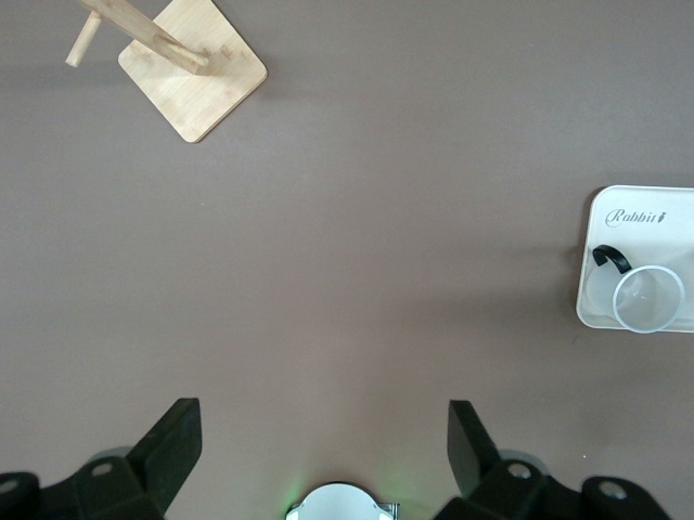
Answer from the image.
real distance the spot at (75,78) to the spot at (10,384): 52.3 cm
depth diff the spot at (10,384) - the spot at (75,78): 9.5 cm
depth of the spot at (62,380): 71.3 cm
